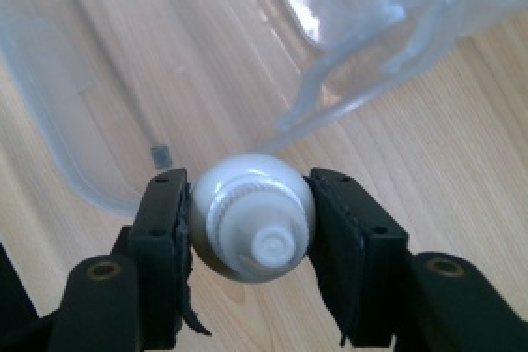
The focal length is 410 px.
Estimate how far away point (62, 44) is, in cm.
27.0
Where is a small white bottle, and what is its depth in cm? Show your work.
Position in the image: (251, 203)
Opposite edges: (251, 154), (251, 281)
Span in the image = 281 - 154 = 127 px
True span ≈ 2.8 cm
Distance from the camera = focal length × true span / span in the image = 410 × 2.8 / 127 = 9.0 cm
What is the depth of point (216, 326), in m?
0.261
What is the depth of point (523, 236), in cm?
27.3
